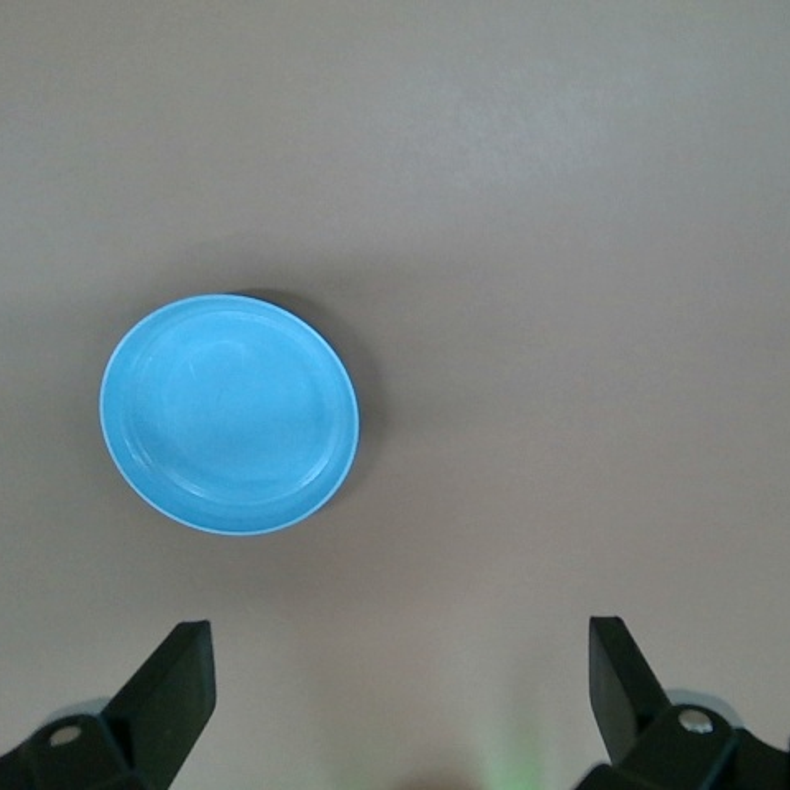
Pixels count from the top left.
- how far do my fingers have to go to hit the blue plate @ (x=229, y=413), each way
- 0.158 metres to the left / 0.006 metres up / 0.353 metres forward.
